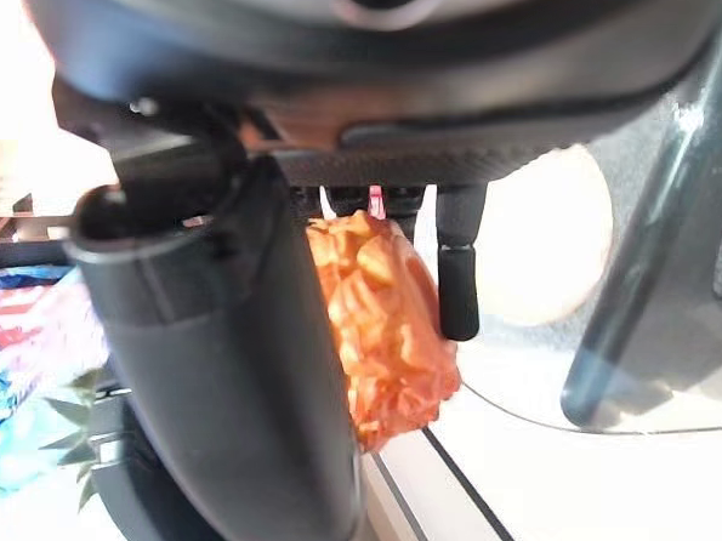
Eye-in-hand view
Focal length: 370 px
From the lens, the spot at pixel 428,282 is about 12.4 cm away.
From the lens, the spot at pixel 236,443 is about 6.0 cm away.
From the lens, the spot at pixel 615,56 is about 4.5 cm away.
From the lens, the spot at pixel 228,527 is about 6.8 cm away.
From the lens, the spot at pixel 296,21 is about 4.0 cm away.
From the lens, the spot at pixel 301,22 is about 4.0 cm away.
